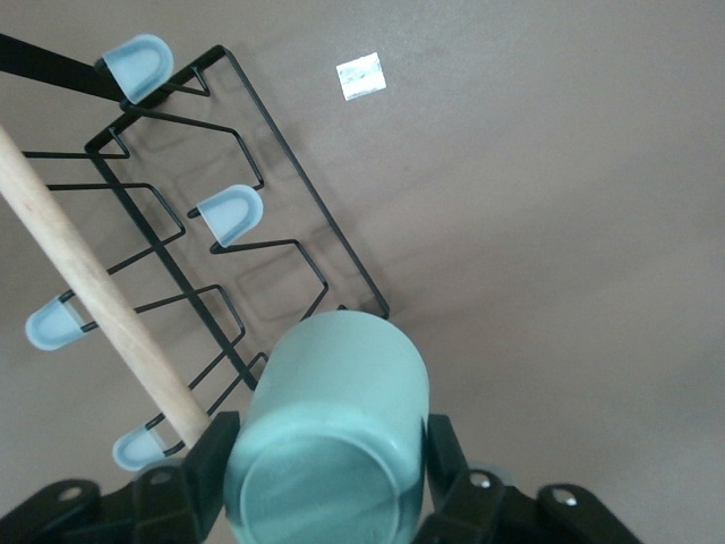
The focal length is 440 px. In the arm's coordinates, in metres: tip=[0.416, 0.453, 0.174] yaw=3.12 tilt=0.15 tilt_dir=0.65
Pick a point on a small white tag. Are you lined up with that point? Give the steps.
Small white tag: pixel (363, 77)
Going straight down, the gripper lands at: (336, 433)
Error right in the picture ≈ -0.007 m, ignoring height (the point only appears right of the landing spot because of the viewpoint)
Error up in the picture ≈ 0.163 m
Picture right, in the arm's axes = (cos(yaw), sin(yaw)) = (cos(3.12), sin(3.12)) = (-1.000, 0.022)
Picture up, in the arm's axes = (-sin(yaw), cos(yaw)) = (-0.022, -1.000)
Move = error right × picture right + error up × picture up = -0.007 × (-1.000, 0.022) + 0.163 × (-0.022, -1.000) = (0.003, -0.163) m
Target = tip + move = (0.416, 0.453) + (0.003, -0.163) = (0.419, 0.290) m
Length of the move = √(0.003² + (-0.163)²) = 0.163 m
Lined up (within 0.02 m)? 0.163 ≥ 0.02, so no
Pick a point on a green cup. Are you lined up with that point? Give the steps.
Green cup: pixel (329, 438)
Going straight down, the gripper lands at: (336, 433)
Error right in the picture ≈ 0.005 m
Error up in the picture ≈ 0.020 m
Picture right, in the arm's axes = (cos(yaw), sin(yaw)) = (cos(3.12), sin(3.12)) = (-1.000, 0.022)
Picture up, in the arm's axes = (-sin(yaw), cos(yaw)) = (-0.022, -1.000)
Move = error right × picture right + error up × picture up = 0.005 × (-1.000, 0.022) + 0.020 × (-0.022, -1.000) = (-0.005, -0.020) m
Target = tip + move = (0.416, 0.453) + (-0.005, -0.020) = (0.411, 0.433) m
Length of the move = √((-0.005)² + (-0.020)²) = 0.021 m
Lined up (within 0.02 m)? 0.021 ≥ 0.02, so no
